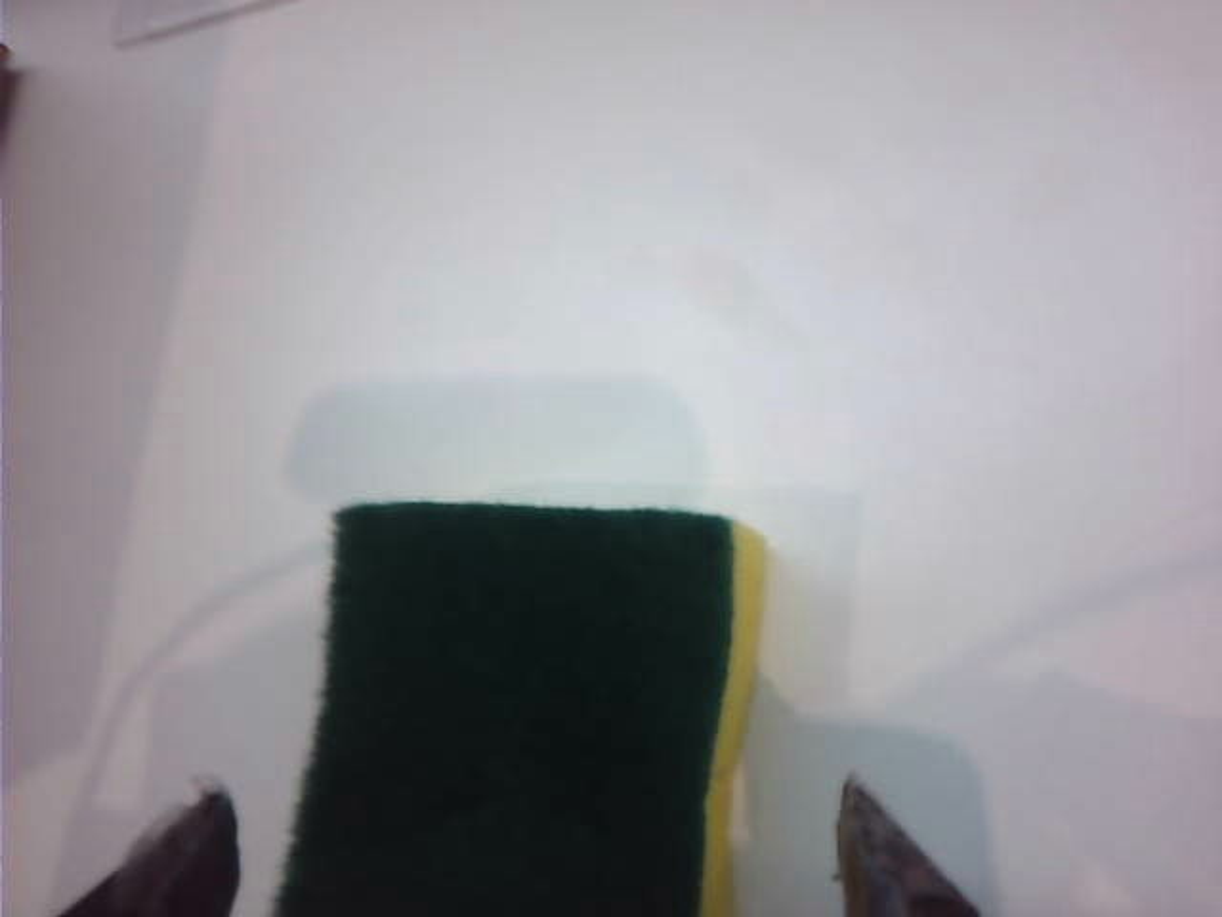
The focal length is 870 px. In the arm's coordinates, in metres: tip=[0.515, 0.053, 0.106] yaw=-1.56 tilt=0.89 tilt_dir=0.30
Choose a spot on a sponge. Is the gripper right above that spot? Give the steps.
Sponge: pixel (531, 717)
Going straight down, the gripper lands at: (637, 777)
Gap right in the picture ≈ -0.017 m
Gap up in the picture ≈ 0.007 m
Picture right, in the arm's axes = (cos(yaw), sin(yaw)) = (cos(-1.56), sin(-1.56)) = (0.011, -1.000)
Picture up, in the arm's axes = (-sin(yaw), cos(yaw)) = (1.000, 0.011)
Move = gap right × picture right + gap up × picture up = -0.017 × (0.011, -1.000) + 0.007 × (1.000, 0.011) = (0.007, 0.017) m
Target = tip + move = (0.515, 0.053) + (0.007, 0.017) = (0.522, 0.070) m
Length of the move = √(0.007² + 0.017²) = 0.018 m
Lined up (within 0.02 m)? 0.018 < 0.02, so yes
